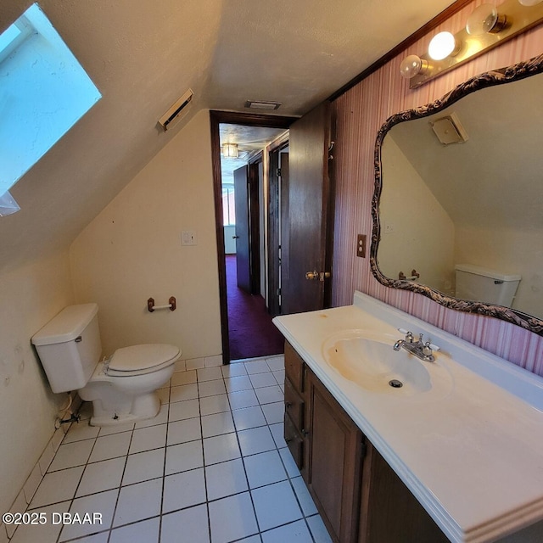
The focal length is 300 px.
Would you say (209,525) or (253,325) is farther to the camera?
(253,325)

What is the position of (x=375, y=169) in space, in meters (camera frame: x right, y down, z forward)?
(0.53, -0.52, 1.53)

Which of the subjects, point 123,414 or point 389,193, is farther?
point 123,414

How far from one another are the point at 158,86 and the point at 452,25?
1140 millimetres

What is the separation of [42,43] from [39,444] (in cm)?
177

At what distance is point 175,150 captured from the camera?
7.05 ft

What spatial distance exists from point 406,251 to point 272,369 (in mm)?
1560

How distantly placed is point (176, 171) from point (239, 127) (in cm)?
88

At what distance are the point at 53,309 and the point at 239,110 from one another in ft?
5.93

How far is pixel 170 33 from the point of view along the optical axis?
930 mm

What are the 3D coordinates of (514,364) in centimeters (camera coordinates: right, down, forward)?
(78, 30, 96)

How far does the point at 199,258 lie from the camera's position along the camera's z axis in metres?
2.37

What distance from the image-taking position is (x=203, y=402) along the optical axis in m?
2.09

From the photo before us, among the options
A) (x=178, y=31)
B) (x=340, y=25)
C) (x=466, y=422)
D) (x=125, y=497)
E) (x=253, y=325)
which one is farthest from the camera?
(x=253, y=325)

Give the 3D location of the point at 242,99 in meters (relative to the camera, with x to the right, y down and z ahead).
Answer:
(-0.19, -1.12, 1.95)

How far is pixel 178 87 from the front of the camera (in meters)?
1.37

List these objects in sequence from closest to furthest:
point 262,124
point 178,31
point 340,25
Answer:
1. point 178,31
2. point 340,25
3. point 262,124

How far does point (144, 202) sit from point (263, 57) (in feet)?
4.17

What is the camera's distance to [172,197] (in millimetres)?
2219

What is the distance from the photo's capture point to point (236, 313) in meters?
3.83

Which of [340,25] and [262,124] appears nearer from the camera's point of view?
[340,25]

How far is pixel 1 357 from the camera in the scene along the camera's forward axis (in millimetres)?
1251

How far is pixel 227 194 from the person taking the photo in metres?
8.42
